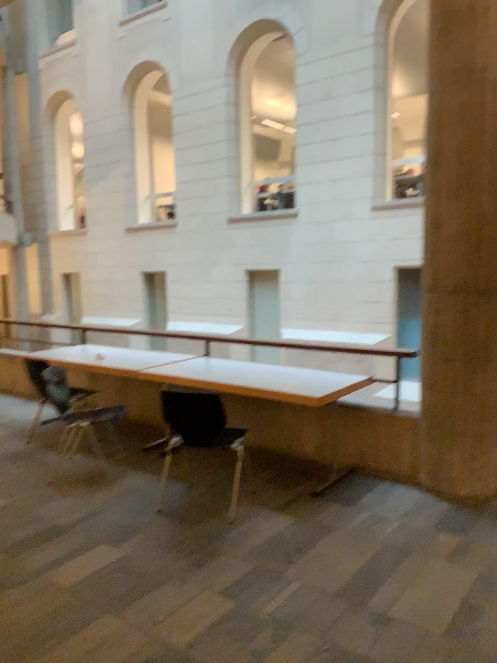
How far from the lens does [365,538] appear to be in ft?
10.3

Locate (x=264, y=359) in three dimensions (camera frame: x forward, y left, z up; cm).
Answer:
(480, -13, -27)

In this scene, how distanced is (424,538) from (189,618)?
4.77 feet

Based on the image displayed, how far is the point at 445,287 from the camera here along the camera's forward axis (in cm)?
352

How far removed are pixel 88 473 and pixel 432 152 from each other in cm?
331

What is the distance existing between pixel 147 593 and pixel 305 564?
82 centimetres

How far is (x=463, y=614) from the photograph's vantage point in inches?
96.0

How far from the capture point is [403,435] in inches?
153

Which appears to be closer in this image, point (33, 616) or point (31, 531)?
point (33, 616)

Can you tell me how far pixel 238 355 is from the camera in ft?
16.2

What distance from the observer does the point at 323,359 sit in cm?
487

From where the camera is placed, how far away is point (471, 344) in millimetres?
3459

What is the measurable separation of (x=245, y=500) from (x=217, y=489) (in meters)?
0.27

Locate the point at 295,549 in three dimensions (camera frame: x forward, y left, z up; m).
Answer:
(3.04, -0.25, -1.22)

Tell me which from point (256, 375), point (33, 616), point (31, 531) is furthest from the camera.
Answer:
point (256, 375)

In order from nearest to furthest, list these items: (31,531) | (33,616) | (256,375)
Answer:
(33,616) < (31,531) < (256,375)

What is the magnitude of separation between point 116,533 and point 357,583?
4.71ft

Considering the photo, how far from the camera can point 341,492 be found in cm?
383

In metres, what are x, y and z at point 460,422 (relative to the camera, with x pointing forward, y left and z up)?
(3.55, -1.37, -0.60)

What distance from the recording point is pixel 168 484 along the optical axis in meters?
3.98

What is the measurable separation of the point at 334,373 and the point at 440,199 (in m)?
1.49
